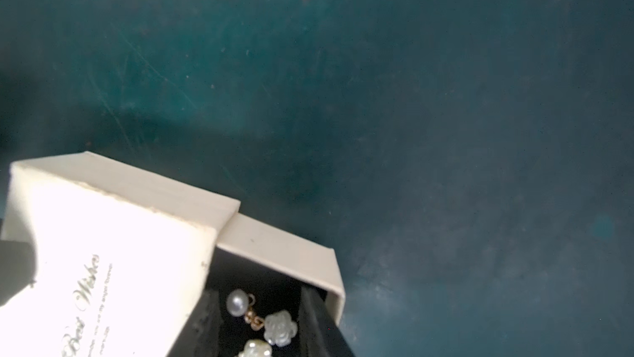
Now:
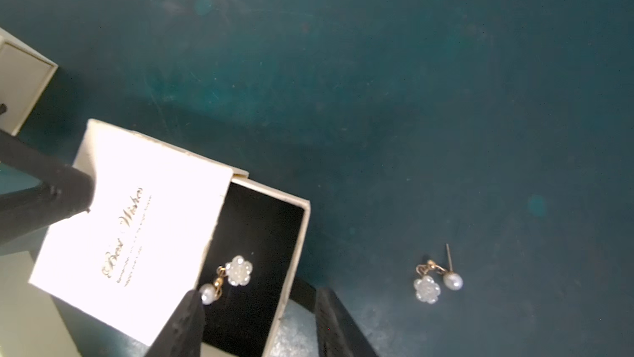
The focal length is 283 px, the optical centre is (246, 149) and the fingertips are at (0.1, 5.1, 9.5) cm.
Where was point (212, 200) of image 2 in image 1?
[190, 272]
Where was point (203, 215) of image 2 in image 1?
[180, 290]
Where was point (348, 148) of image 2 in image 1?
[366, 163]
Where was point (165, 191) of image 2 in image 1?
[128, 260]
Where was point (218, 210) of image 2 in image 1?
[200, 284]
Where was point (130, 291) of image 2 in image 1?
out of view
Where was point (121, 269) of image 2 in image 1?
[86, 354]
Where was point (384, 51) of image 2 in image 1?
[416, 28]
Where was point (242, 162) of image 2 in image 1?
[231, 186]
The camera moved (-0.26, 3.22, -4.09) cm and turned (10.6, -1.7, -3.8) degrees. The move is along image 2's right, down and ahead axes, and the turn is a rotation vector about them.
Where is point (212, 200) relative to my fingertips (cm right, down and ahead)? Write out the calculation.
Same point in image 1: (190, 272)
Lens distortion: small
With the camera's turn undone = (190, 272) rotated by (-10.6, 1.7, 3.8) degrees = (183, 335)
Disparity in y = 335 - 200 = 135 px
Pixels from centre = 335 - 149 = 186 px
Depth = (focal length · move down - pixels from centre · move ahead) / disparity = (283 · 3.22 - 186 · (-4.09)) / 135 = (911.26 - (-760.74)) / 135 = 1672 / 135 = 12.4 cm
Right of the camera = (x - centre x) · depth / focal length = (212 - 246) · 12.4 / 283 = -1.5 cm
Down from the camera = (y - centre y) · depth / focal length = (200 - 149) · 12.4 / 283 = 2.2 cm
Offset = (right, down, depth) - fingertips = (-1.5, 2.2, 12.4) - (0.1, 5.1, 9.5) = (-1.6, -2.9, 2.9) cm
Between the fingers? no
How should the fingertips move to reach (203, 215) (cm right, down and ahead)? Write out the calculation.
Same point in image 1: (180, 290)
Lens distortion: small
With the camera's turn undone = (180, 290) rotated by (-10.6, 1.7, 3.8) degrees = (169, 356)
Disparity in y = 356 - 215 = 141 px
Pixels from centre = 356 - 149 = 207 px
Depth = (focal length · move down - pixels from centre · move ahead) / disparity = (283 · 3.22 - 207 · (-4.09)) / 141 = (911.26 - (-846.63)) / 141 = 1757.89 / 141 = 12.5 cm
Right of the camera ≈ -1.9 cm
Down from the camera ≈ 2.7 cm
Offset = (right, down, depth) - fingertips = (-1.9, 2.7, 12.5) - (0.1, 5.1, 9.5) = (-2.0, -2.4, 3.0) cm
Between the fingers? no
